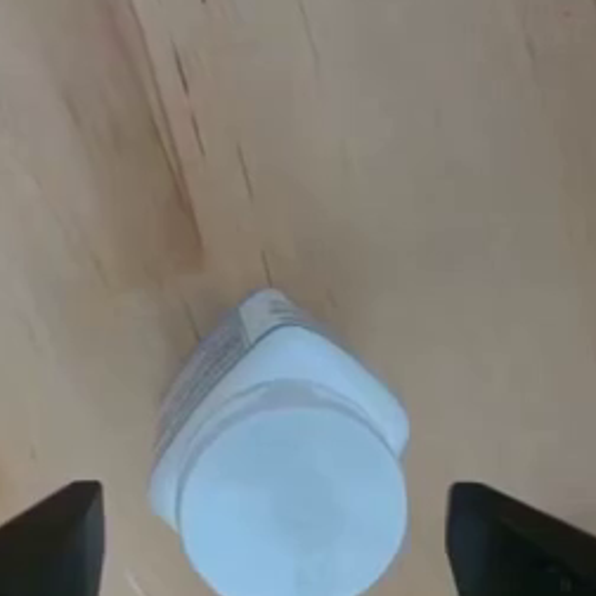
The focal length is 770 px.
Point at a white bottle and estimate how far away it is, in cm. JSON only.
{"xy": [280, 462], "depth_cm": 12.4}
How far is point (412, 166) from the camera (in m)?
0.194
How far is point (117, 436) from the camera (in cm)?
21.1
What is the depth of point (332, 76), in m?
0.188
